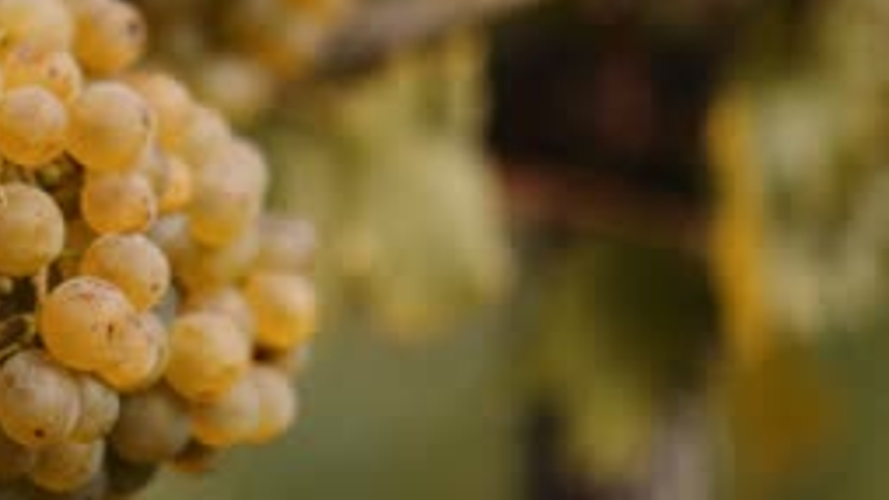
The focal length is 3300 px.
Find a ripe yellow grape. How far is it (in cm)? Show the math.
Location: (36, 400)
Edge pixels: (15, 354), (54, 442)
Size in pixels = sqrt((54 - 15)**2 + (442 - 354)**2) = 96 px
Actual size ~ 1.2 cm
Distance from the camera = focal length * actual size / size in pixels = 3300 * 1.2 / 96 = 41.2 cm
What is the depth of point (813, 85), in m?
0.86
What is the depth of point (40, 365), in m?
0.42
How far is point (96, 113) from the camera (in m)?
0.43
